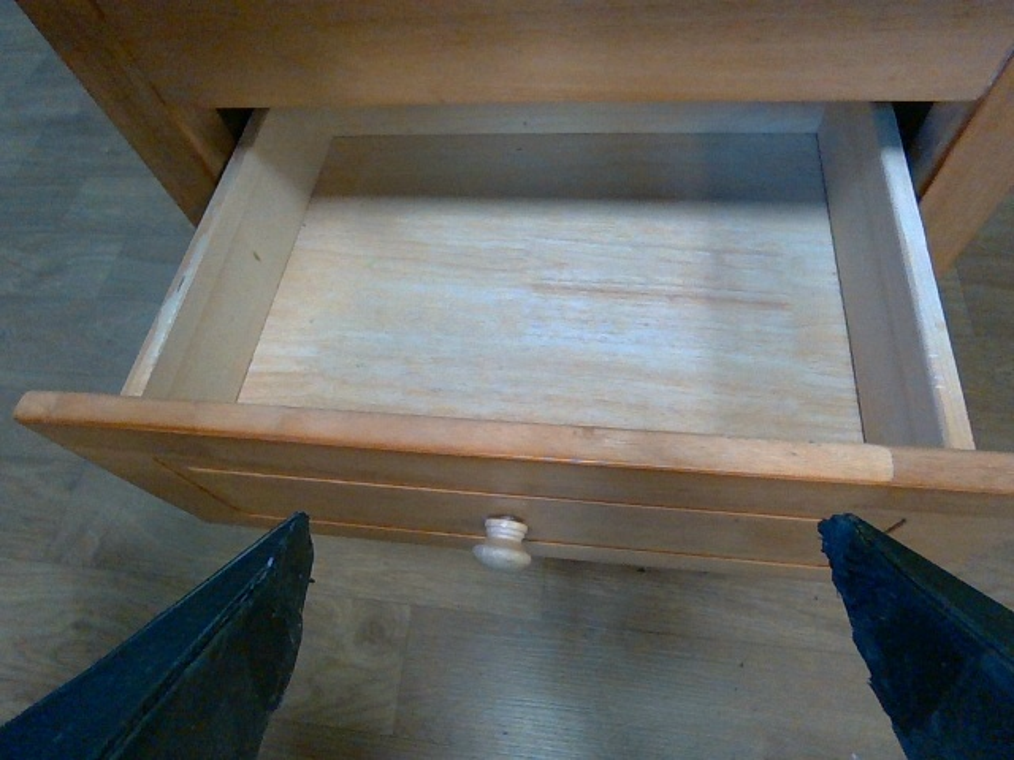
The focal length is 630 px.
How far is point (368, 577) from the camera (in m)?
0.60
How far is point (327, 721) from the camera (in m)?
0.54
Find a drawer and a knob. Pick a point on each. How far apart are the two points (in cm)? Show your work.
Drawer: pixel (477, 452), depth ~ 21.0 cm
Knob: pixel (504, 543), depth ~ 25.6 cm
Difference across the image ~ 4.3 cm
Depth difference = 25.6 - 21.0 = 4.6 cm
Straight-line distance = sqrt(difference across the image**2 + depth difference**2) = sqrt(4.3**2 + 4.6**2) = 6.3 cm
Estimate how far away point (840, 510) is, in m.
0.21
